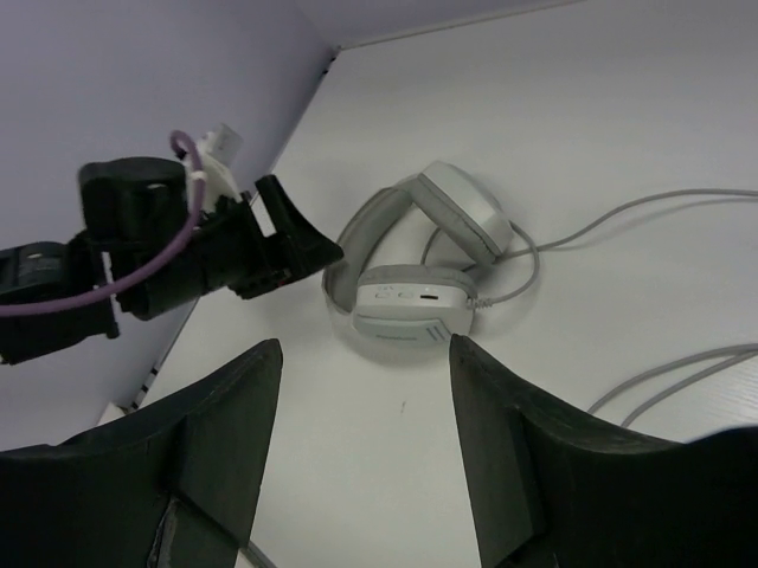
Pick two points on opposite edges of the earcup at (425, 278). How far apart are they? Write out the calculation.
Real size ≈ 9.8 cm
Edge pixels: (364, 272), (475, 284)
Apparent size = √((475 − 364)² + (284 − 272)²) = 112 px
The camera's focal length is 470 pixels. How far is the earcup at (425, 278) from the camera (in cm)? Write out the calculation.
Depth = focal length × real size / apparent size = 470 × 9.8 / 112 = 41.1 cm
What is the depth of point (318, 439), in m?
0.479
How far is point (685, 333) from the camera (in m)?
0.333
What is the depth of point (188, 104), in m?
0.732
